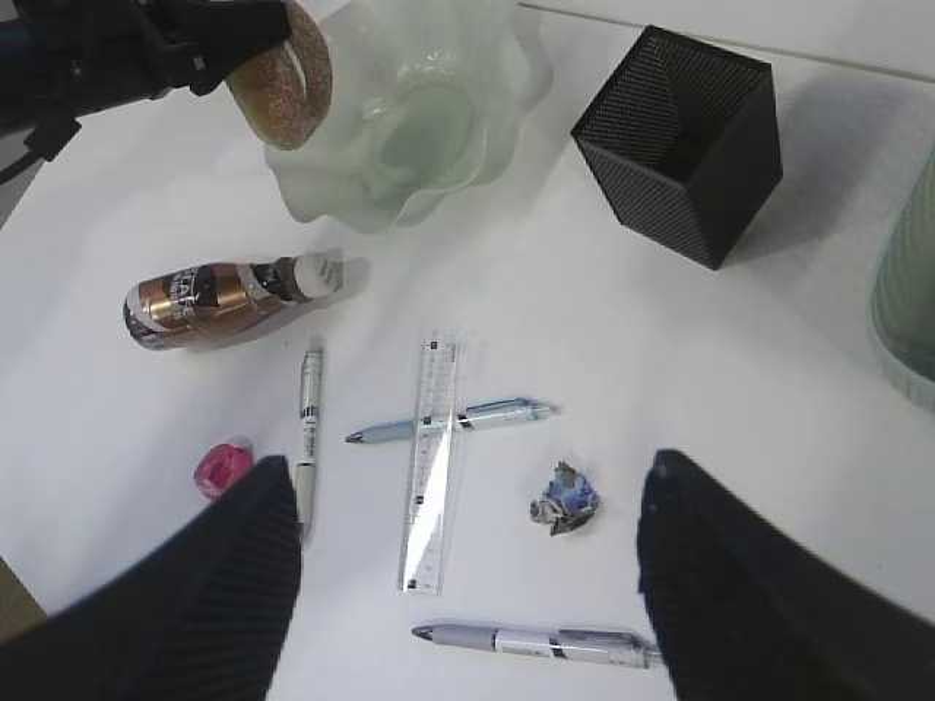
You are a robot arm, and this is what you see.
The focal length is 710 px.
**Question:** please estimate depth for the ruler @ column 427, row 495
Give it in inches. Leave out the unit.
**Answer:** 18.1

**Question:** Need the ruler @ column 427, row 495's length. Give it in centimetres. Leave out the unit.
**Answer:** 16.4

